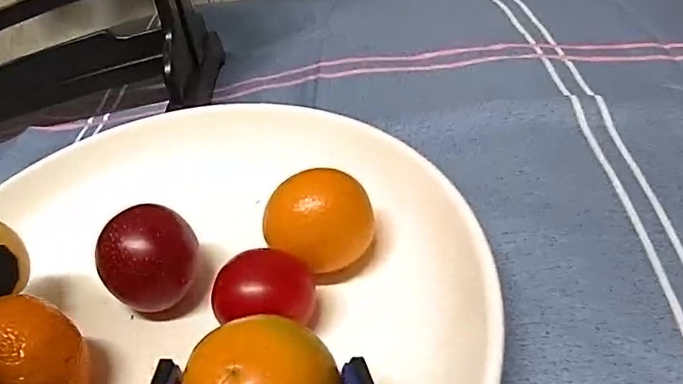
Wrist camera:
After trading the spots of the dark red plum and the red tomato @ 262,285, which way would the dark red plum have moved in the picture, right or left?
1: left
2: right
2: right
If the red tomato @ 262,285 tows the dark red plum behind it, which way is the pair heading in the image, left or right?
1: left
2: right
2: right
